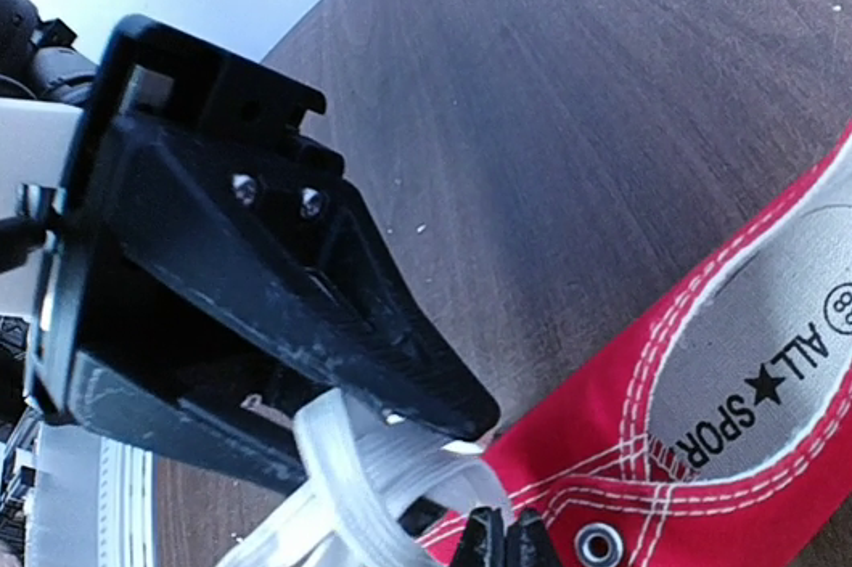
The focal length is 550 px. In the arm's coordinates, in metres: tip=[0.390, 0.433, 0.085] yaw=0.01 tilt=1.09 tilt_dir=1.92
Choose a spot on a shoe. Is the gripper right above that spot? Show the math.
Shoe: pixel (690, 458)
Spot straight below the gripper: (631, 532)
Gap right in the image ≈ 0.023 m
Gap up in the image ≈ 0.017 m
Image right, in the arm's axes = (cos(yaw), sin(yaw)) = (cos(0.01), sin(0.01)) = (1.000, 0.010)
Image up, in the arm's axes = (-sin(yaw), cos(yaw)) = (-0.010, 1.000)
Move = gap right × image right + gap up × image up = 0.023 × (1.000, 0.010) + 0.017 × (-0.010, 1.000) = (0.023, 0.017) m
Target = tip + move = (0.390, 0.433) + (0.023, 0.017) = (0.413, 0.450) m
Distance to move = √(0.023² + 0.017²) = 0.029 m
Lined up (within 0.02 m)? 0.029 ≥ 0.02, so no
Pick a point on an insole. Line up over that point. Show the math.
Insole: pixel (762, 354)
Spot straight below the gripper: (631, 532)
Gap right in the image ≈ 0.047 m
Gap up in the image ≈ 0.039 m
Image right, in the arm's axes = (cos(yaw), sin(yaw)) = (cos(0.01), sin(0.01)) = (1.000, 0.010)
Image up, in the arm's axes = (-sin(yaw), cos(yaw)) = (-0.010, 1.000)
Move = gap right × image right + gap up × image up = 0.047 × (1.000, 0.010) + 0.039 × (-0.010, 1.000) = (0.047, 0.039) m
Target = tip + move = (0.390, 0.433) + (0.047, 0.039) = (0.437, 0.472) m
Distance to move = √(0.047² + 0.039²) = 0.061 m
Lined up to begin with (within 0.02 m)? 0.061 ≥ 0.02, so no
